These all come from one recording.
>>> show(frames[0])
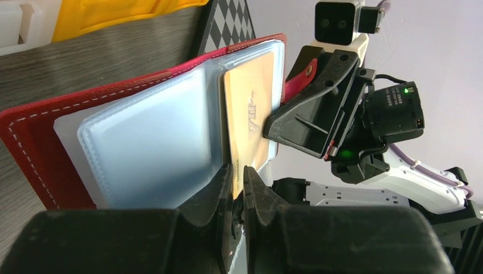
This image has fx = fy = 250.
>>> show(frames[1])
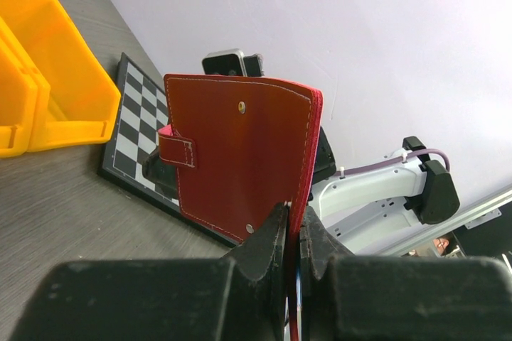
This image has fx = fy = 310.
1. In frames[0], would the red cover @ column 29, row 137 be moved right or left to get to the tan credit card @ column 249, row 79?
right
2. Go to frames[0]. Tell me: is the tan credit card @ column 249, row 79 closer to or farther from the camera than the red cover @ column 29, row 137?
farther
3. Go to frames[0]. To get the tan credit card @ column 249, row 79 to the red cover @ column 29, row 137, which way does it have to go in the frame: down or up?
down
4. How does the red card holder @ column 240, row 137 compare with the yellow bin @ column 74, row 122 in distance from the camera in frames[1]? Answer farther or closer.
closer
